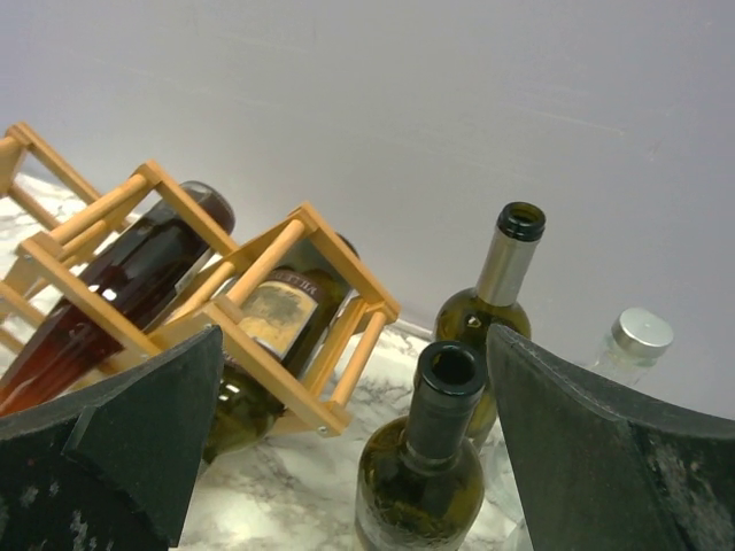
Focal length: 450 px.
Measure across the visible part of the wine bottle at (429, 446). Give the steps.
Real size ≈ 6.2 cm
Endpoints: (365, 444), (473, 448)
Size in the image = √((473 - 365)² + (448 - 444)²) = 108 px
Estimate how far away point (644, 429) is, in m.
0.063
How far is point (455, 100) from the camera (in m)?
0.398
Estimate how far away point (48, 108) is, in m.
0.659
